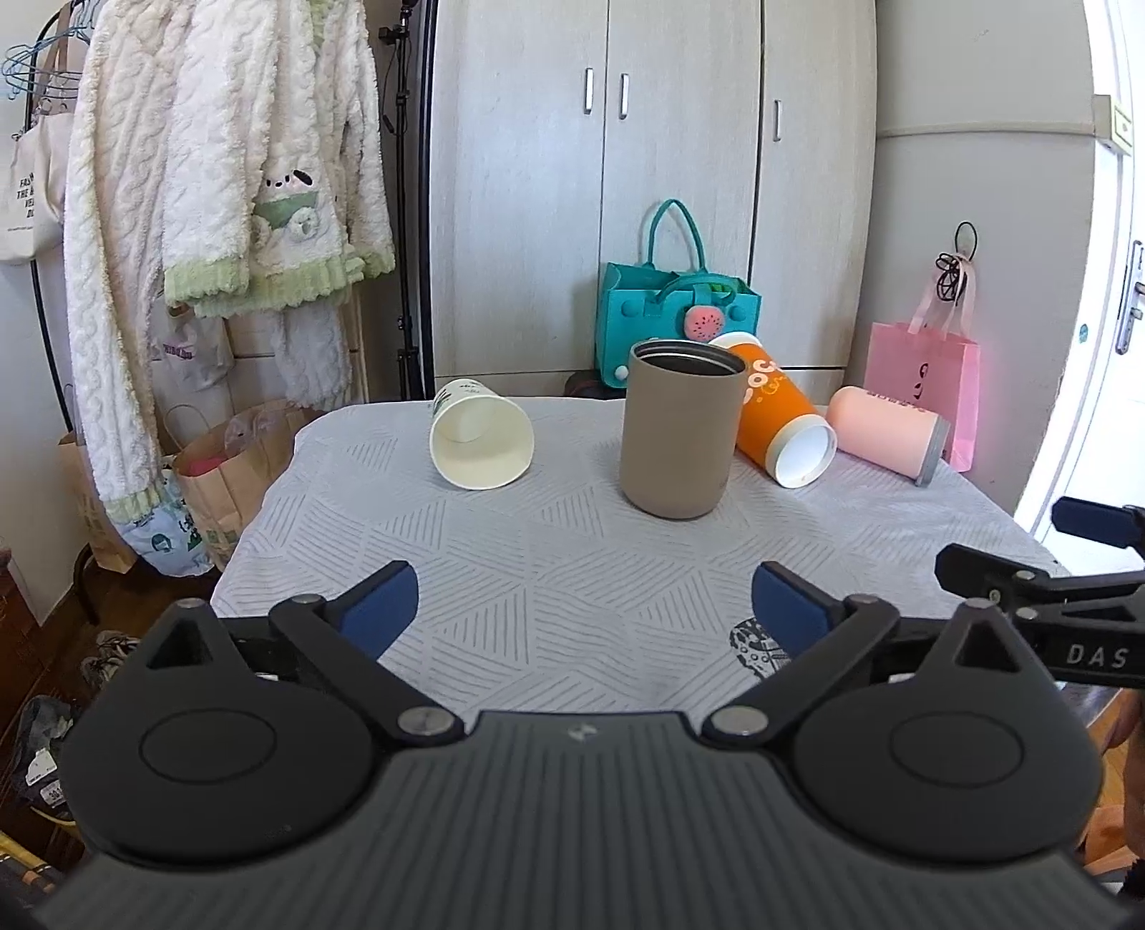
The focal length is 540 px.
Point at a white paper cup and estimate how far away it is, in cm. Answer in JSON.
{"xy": [479, 434], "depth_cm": 36.5}
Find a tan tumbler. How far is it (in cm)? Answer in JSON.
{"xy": [685, 388], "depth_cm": 30.5}
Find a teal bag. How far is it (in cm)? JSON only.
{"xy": [645, 302], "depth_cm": 90.5}
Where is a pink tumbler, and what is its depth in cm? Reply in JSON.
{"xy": [900, 437], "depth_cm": 40.0}
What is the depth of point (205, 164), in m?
0.452
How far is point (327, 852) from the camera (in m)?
0.036
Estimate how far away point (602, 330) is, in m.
0.965
